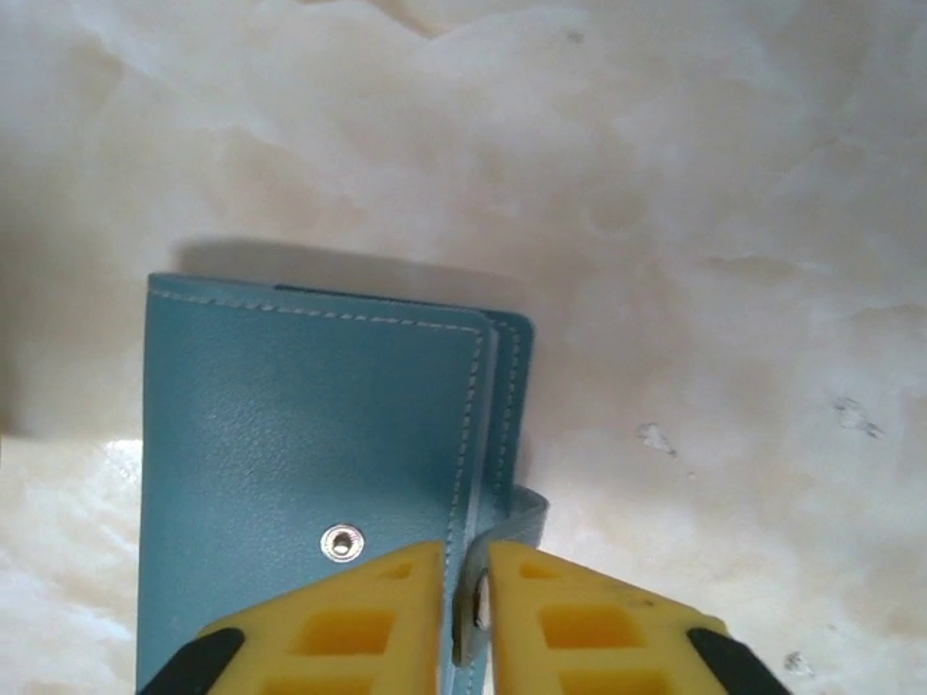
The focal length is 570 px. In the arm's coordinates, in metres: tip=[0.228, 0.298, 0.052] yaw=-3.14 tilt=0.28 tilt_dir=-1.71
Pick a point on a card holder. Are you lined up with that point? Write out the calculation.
Card holder: pixel (310, 411)
Spot straight below the gripper: (461, 500)
Offset right in the image ≈ -0.030 m
Offset up in the image ≈ 0.019 m
Image right, in the arm's axes = (cos(yaw), sin(yaw)) = (cos(-3.14), sin(-3.14)) = (-1.000, -0.002)
Image up, in the arm's axes = (-sin(yaw), cos(yaw)) = (0.002, -1.000)
Move = offset right × image right + offset up × image up = -0.030 × (-1.000, -0.002) + 0.019 × (0.002, -1.000) = (0.030, -0.019) m
New position = tip + move = (0.228, 0.298) + (0.030, -0.019) = (0.258, 0.279) m
Length of the move = √(0.030² + (-0.019)²) = 0.036 m
Lined up (within 0.02 m)? 0.036 ≥ 0.02, so no
